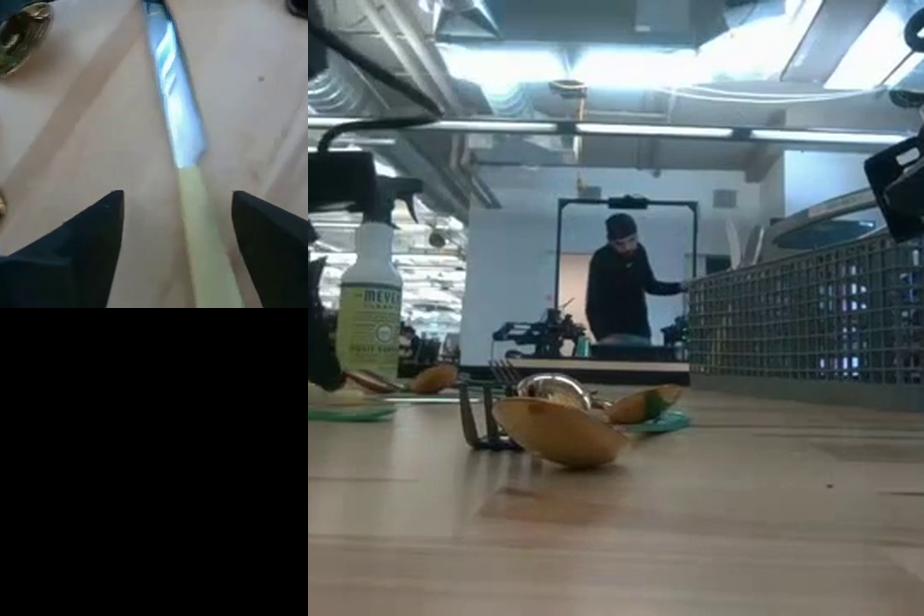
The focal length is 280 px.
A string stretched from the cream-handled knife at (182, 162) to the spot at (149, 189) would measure 2.0 cm.
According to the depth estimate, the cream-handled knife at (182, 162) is 13.1 cm from the camera.
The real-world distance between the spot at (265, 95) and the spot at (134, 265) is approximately 10.0 cm.
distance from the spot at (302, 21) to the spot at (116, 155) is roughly 11.7 cm
